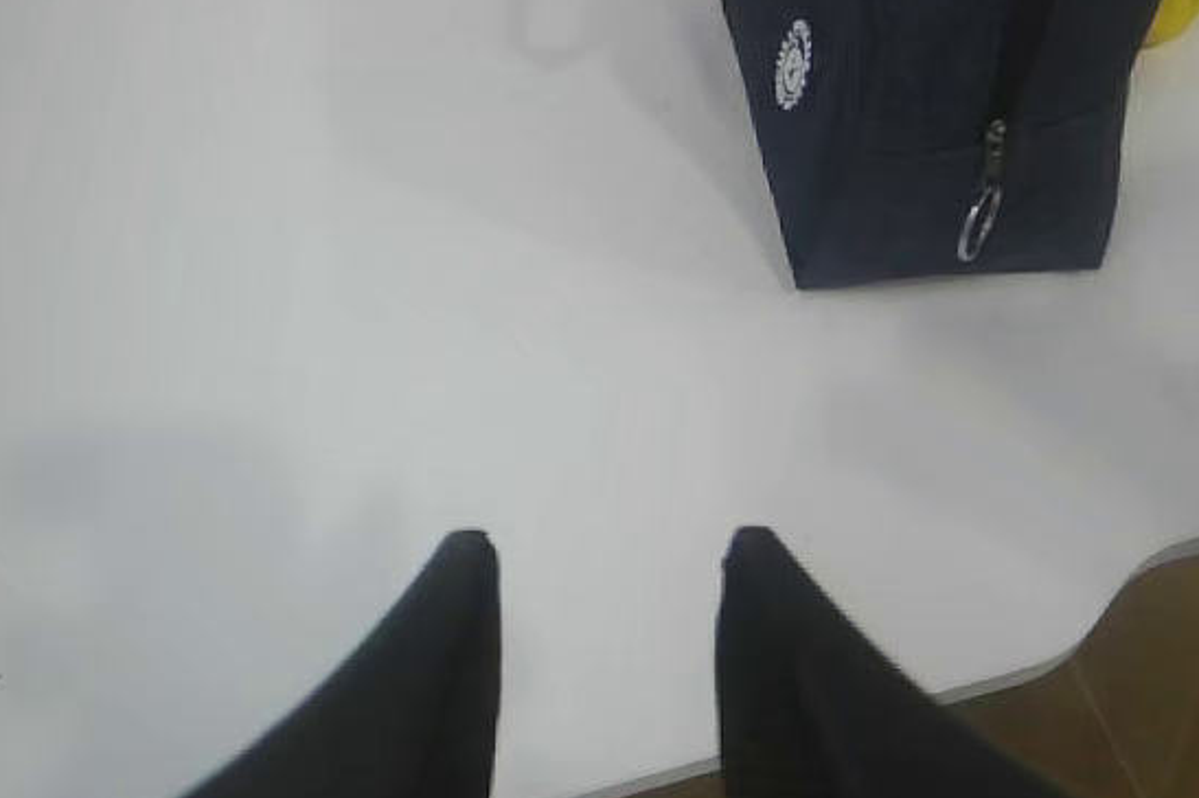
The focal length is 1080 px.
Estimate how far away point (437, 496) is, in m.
0.41
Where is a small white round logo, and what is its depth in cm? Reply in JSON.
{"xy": [796, 49], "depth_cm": 42.3}
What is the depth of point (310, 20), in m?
0.58
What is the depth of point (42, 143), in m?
0.54
